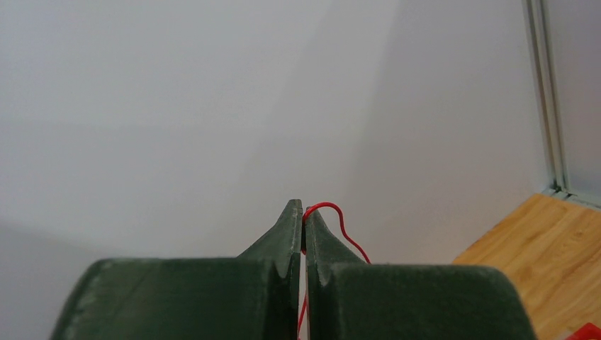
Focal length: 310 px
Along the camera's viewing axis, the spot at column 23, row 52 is 38 centimeters out.
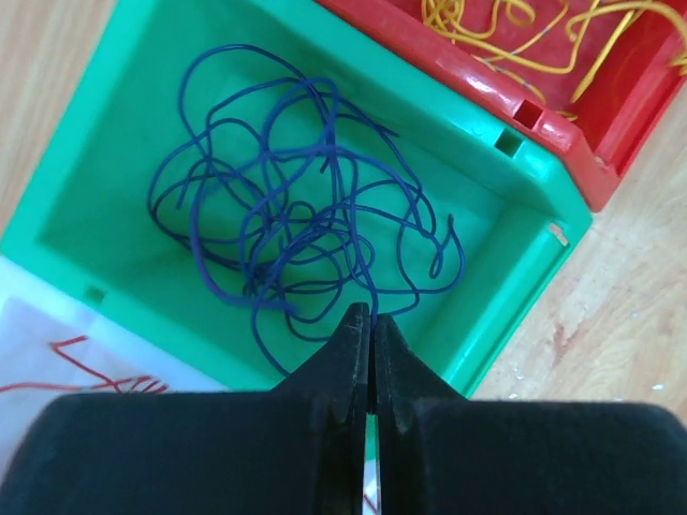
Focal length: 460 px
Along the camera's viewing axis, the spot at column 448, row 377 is 19 centimeters out.
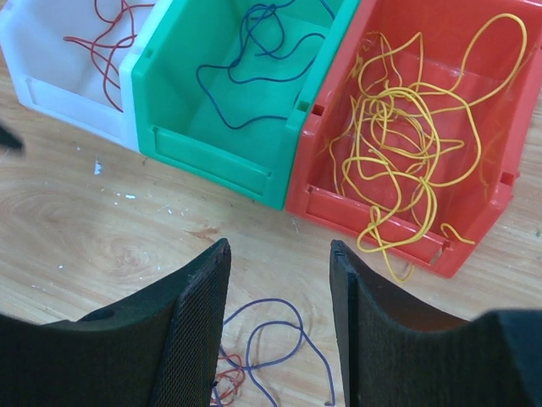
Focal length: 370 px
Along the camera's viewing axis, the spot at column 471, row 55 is 26 centimeters out.
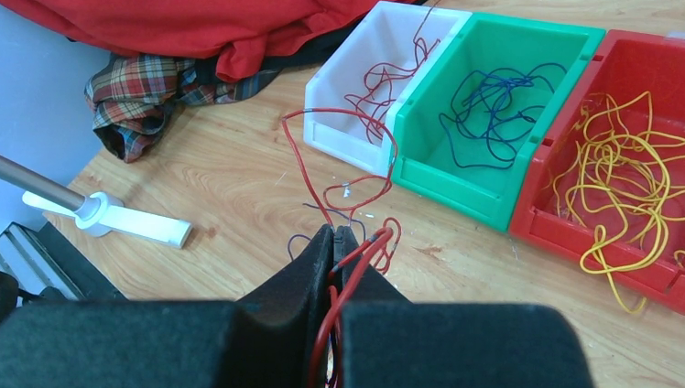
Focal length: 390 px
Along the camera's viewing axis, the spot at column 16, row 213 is 65 centimeters out.
